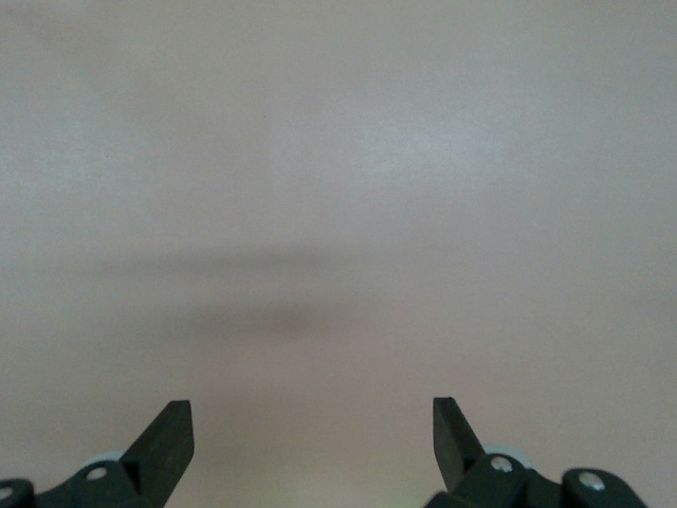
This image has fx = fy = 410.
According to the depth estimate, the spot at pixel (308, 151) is fifty-nine centimetres from the camera.
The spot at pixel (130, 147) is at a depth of sixty centimetres.
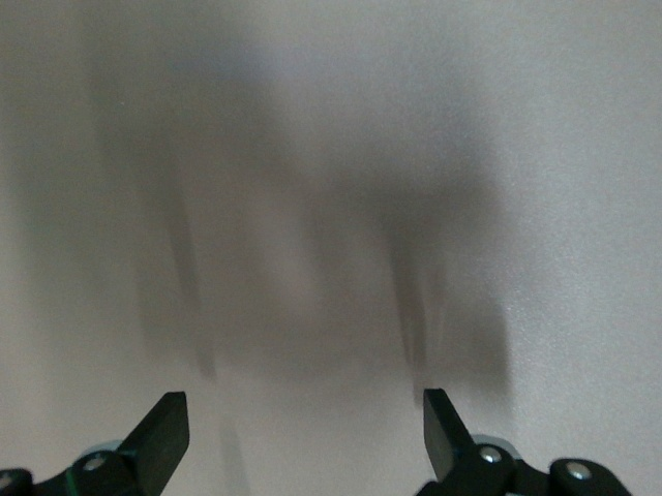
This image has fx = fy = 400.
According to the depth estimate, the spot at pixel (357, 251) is sixteen centimetres from the camera.
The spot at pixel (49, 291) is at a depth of nineteen centimetres.
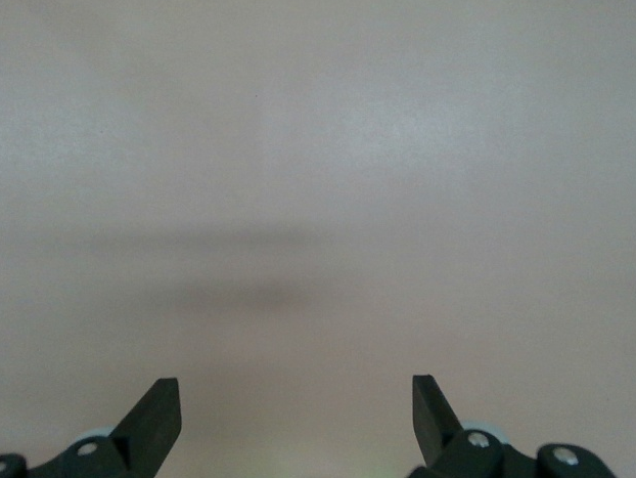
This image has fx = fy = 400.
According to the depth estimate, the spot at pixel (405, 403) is sixty-five centimetres from the camera.
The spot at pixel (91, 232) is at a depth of sixty-three centimetres.
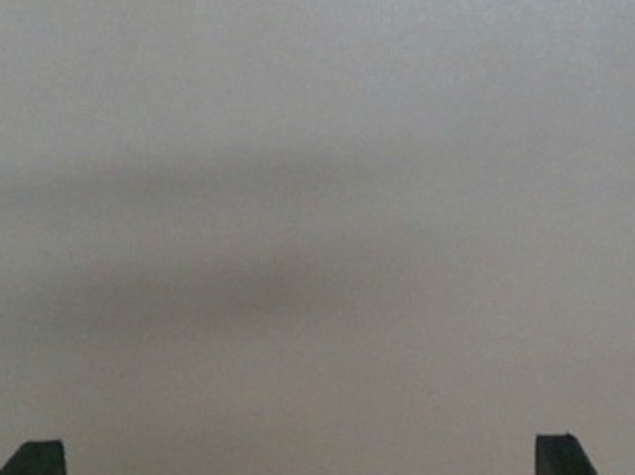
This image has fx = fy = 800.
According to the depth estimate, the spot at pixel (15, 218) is sixty-five centimetres from the camera.
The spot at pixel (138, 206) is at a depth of sixty-four centimetres.
